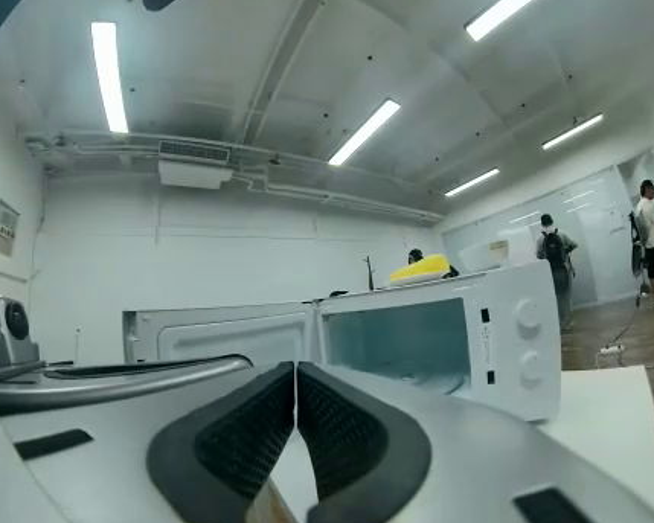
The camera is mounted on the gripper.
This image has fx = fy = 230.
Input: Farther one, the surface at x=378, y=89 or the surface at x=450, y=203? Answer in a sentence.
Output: The surface at x=450, y=203 is the more distant one.
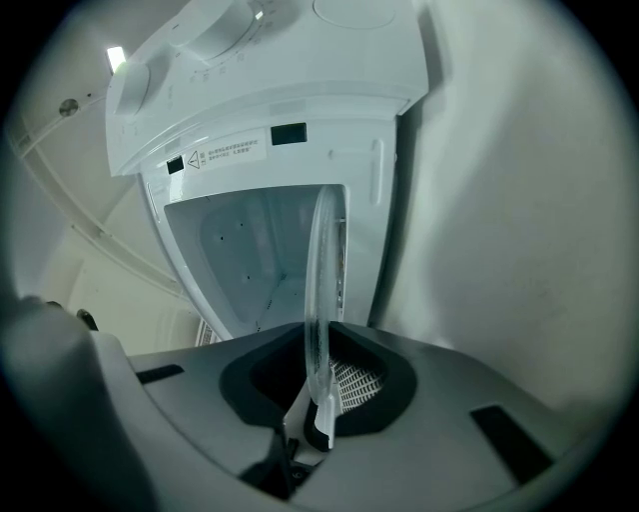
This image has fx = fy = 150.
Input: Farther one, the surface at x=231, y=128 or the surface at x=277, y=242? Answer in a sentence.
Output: The surface at x=277, y=242 is the more distant one.
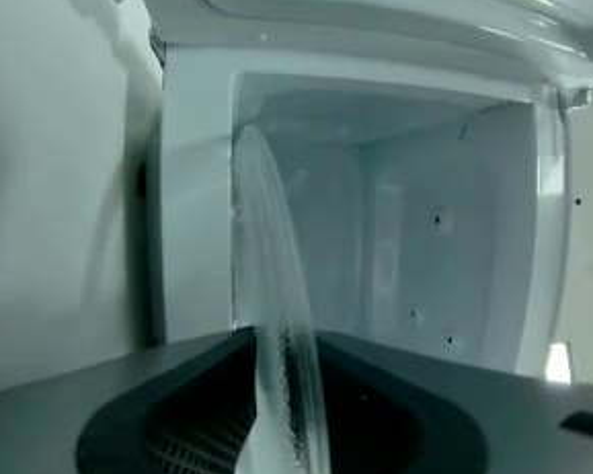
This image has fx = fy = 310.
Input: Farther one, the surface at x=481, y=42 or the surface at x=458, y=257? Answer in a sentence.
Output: The surface at x=458, y=257 is the more distant one.
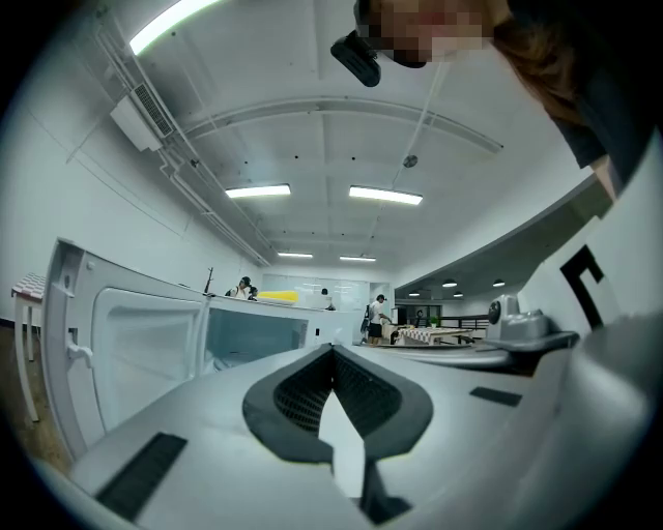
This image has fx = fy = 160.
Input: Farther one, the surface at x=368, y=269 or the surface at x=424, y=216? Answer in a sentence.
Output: The surface at x=368, y=269 is the more distant one.
